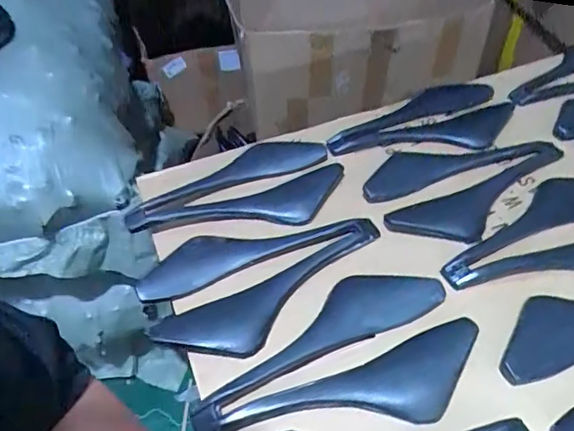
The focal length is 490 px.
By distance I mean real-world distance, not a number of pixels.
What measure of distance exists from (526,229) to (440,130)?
147 mm

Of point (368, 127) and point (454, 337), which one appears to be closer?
point (454, 337)

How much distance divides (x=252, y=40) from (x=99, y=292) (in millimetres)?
582

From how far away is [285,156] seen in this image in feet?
1.75

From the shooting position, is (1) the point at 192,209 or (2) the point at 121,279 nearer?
(1) the point at 192,209

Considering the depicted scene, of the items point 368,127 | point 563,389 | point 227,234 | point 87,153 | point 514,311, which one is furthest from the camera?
point 87,153

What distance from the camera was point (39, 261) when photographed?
909 mm

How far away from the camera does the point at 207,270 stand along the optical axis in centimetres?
45.7

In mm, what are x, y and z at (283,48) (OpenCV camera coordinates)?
(-6, -295, 873)

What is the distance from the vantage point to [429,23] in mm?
946

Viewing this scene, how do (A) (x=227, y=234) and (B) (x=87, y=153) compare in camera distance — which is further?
(B) (x=87, y=153)

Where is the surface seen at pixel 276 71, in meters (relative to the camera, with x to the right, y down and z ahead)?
(-0.021, -0.274, 0.935)

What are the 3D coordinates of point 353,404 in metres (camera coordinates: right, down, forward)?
(0.050, 0.142, 0.370)

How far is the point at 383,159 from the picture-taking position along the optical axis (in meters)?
0.52

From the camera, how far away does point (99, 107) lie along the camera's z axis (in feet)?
3.20

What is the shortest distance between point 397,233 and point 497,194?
117 millimetres

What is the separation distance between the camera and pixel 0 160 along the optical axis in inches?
33.44

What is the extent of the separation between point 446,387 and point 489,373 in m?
0.04

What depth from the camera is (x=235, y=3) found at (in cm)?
124.4

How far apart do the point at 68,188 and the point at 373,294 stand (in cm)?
64.4

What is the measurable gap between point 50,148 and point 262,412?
2.242ft

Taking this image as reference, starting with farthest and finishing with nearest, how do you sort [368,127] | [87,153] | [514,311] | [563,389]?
[87,153], [368,127], [514,311], [563,389]

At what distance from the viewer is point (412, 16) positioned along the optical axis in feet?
2.98
